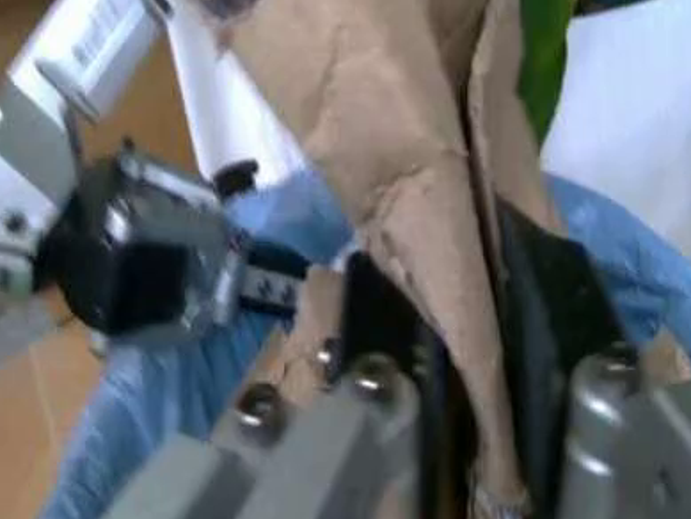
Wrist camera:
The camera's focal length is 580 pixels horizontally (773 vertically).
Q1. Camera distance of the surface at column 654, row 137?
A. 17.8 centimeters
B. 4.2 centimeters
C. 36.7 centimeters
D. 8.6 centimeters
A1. C

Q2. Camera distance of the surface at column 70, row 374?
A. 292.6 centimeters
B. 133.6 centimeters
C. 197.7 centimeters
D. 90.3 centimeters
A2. D

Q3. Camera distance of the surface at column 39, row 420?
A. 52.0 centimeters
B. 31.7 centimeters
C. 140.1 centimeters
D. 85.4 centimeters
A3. D

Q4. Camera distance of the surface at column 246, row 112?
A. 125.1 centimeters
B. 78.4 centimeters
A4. B

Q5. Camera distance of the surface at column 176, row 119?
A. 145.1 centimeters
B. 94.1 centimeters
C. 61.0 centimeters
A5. B

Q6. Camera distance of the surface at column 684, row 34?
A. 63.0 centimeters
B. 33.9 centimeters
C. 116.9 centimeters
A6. B

